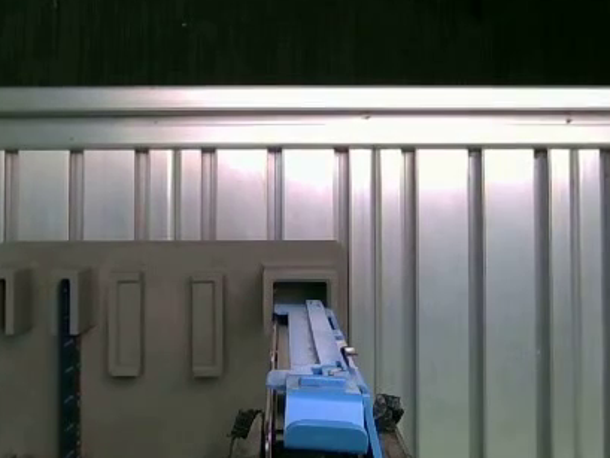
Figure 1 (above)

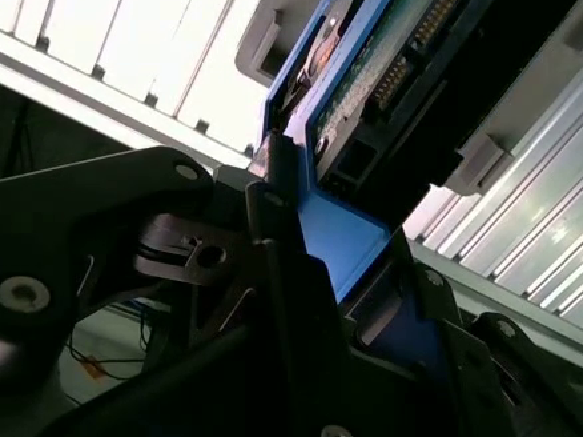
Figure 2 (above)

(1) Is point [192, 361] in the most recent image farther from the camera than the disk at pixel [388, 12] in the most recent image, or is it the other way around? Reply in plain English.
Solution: Of point [192, 361] in the most recent image and the disk at pixel [388, 12] in the most recent image, the one with the larger depth is the disk at pixel [388, 12] in the most recent image.
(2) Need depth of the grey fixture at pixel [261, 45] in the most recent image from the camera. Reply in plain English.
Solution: The z-distance from the camera to the grey fixture at pixel [261, 45] in the most recent image is 32.0 centimetres.
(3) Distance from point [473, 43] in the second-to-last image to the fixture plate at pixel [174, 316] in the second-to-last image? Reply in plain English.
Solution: distance from the fixture plate at pixel [174, 316] in the second-to-last image to point [473, 43] in the second-to-last image is roughly 98.6 centimetres
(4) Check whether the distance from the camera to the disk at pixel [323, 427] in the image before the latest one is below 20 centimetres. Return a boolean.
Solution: True
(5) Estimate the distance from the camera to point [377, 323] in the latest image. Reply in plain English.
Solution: The depth of point [377, 323] in the latest image is 12.4 centimetres.
